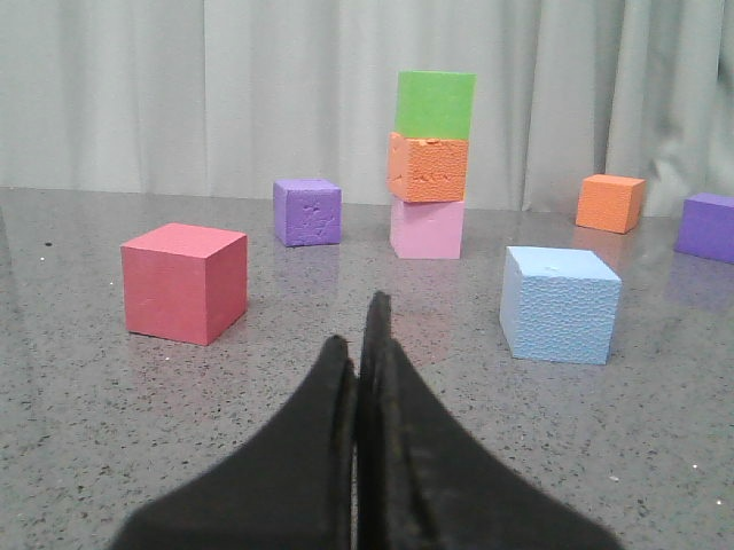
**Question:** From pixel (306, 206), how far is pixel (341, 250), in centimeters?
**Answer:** Approx. 5.7 cm.

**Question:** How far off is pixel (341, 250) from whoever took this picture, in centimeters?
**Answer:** Approx. 57.7 cm.

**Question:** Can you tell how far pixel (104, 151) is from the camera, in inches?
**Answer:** Approx. 30.5 in.

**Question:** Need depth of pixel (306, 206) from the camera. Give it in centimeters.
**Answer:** Approx. 57.2 cm.

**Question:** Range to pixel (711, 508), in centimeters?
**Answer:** Approx. 24.6 cm.

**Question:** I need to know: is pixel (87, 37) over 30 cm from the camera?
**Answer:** Yes.

